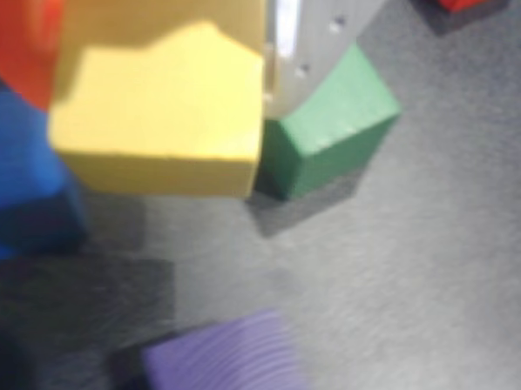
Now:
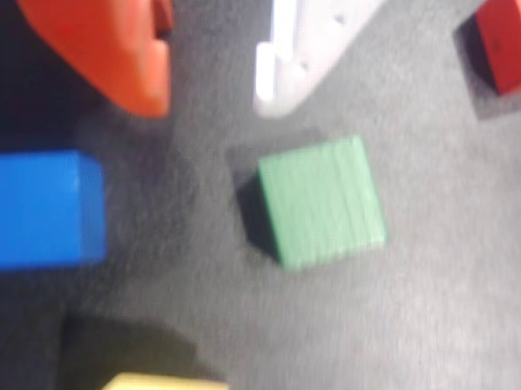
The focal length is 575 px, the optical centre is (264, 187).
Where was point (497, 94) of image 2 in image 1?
[446, 11]
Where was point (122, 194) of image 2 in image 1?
hidden
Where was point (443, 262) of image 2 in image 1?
[452, 164]
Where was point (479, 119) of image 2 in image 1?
[436, 36]
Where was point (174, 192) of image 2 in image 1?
hidden
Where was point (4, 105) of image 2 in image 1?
out of view
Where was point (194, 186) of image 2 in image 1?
hidden
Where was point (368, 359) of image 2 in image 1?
[412, 279]
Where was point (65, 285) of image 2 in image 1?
[42, 277]
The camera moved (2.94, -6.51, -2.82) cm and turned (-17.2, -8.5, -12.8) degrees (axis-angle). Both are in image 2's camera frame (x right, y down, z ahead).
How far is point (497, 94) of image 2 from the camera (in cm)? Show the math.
Match in image 1: (446, 11)
Lens distortion: too large to triangulate
Depth by eye ≈ 18.9 cm
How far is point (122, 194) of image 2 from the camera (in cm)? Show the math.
Match in image 1: hidden, so can't triangulate
Depth by eye ≈ 18.6 cm
